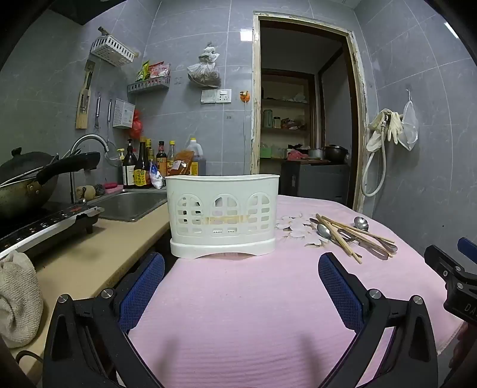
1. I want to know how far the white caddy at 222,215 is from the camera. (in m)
0.269 metres.
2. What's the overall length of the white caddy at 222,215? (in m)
0.173 metres.
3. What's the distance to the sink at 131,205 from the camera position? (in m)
0.752 metres.
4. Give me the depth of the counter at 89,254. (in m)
0.232 metres.
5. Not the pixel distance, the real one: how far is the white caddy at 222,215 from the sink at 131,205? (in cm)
68.3 centimetres.
